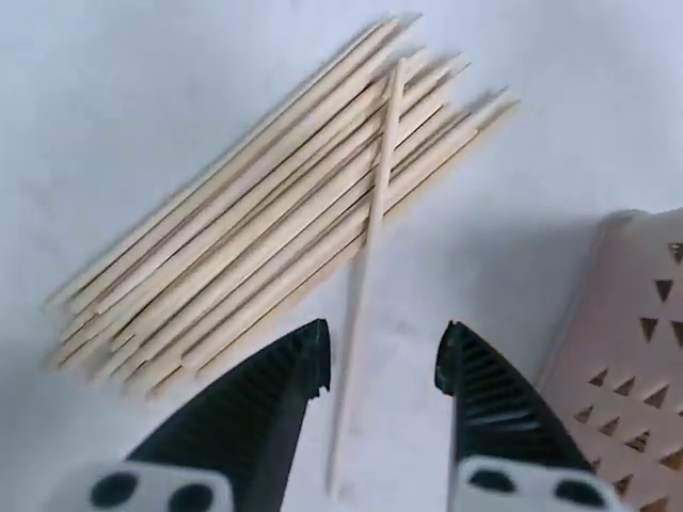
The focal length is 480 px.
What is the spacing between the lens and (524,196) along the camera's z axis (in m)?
0.240

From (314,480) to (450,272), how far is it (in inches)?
4.65

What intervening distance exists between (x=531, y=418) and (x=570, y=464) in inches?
0.47

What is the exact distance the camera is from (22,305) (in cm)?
20.9

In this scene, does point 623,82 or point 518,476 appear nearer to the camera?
point 518,476

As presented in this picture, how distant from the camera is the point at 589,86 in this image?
24.3 cm

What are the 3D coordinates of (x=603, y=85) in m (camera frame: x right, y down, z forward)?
(0.134, -0.082, 0.244)

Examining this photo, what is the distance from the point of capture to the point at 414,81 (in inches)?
9.23

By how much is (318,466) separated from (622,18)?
0.882 feet

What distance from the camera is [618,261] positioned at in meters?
0.218

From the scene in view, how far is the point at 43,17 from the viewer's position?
0.217m

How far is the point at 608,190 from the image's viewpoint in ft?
0.798

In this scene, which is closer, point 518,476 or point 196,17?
point 518,476

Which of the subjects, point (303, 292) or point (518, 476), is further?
point (303, 292)

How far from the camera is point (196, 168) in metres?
0.223

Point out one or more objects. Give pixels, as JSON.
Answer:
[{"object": "basket", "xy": [629, 362]}]

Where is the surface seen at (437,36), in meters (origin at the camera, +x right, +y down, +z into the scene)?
(0.049, -0.103, 0.236)

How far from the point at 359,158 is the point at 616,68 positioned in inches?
5.49
